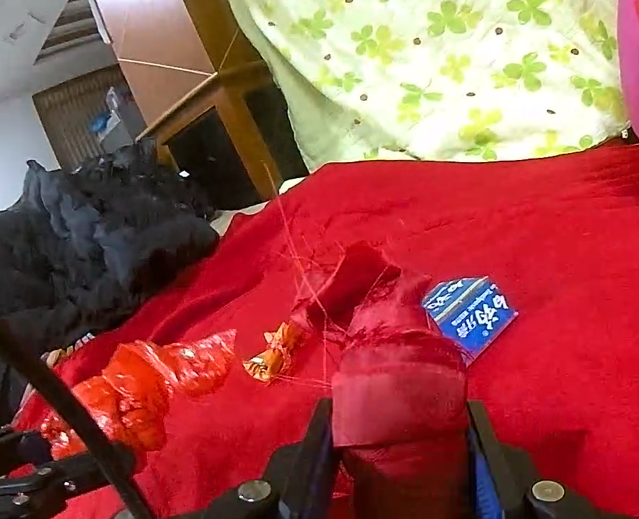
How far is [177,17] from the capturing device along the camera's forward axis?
3.385 ft

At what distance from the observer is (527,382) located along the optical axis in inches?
10.10

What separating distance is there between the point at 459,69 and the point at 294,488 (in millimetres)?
990

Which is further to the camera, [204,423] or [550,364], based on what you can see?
[204,423]

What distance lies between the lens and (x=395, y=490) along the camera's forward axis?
0.291ft

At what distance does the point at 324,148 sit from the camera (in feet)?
3.966

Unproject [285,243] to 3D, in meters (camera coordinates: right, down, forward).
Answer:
(-0.062, -0.029, 0.777)

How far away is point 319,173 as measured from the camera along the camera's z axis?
83.6 cm

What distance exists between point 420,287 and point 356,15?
1063 mm

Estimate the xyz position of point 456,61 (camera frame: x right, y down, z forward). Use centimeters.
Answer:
(29.8, -46.8, 88.1)

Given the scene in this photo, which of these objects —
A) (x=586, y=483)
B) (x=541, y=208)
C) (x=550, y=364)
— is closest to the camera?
(x=586, y=483)

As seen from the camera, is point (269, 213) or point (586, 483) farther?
point (269, 213)

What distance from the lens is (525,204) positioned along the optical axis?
50.2 centimetres

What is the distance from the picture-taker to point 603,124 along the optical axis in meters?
0.665

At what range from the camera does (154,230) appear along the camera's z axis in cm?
82.9

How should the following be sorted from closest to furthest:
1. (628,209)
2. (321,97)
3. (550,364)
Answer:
(550,364) → (628,209) → (321,97)

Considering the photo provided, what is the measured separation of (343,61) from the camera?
3.275ft

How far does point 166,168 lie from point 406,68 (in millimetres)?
735

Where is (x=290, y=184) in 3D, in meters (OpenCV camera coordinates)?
(-0.078, -0.193, 1.099)

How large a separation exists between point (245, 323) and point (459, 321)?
379 millimetres

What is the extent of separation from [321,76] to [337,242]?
52.0 cm

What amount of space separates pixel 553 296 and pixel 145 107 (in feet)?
4.351

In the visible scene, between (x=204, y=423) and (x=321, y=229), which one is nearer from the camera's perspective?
(x=204, y=423)
